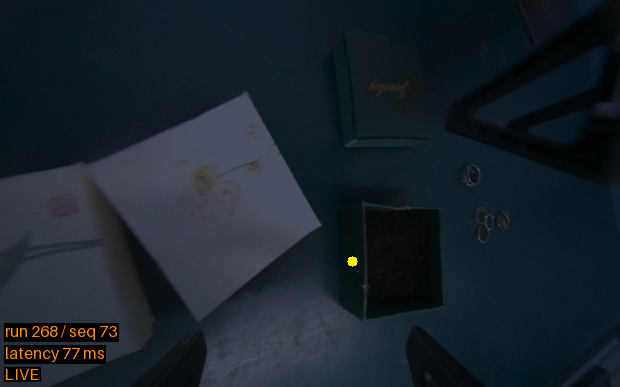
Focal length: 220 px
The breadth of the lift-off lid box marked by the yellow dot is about 8.8 cm.
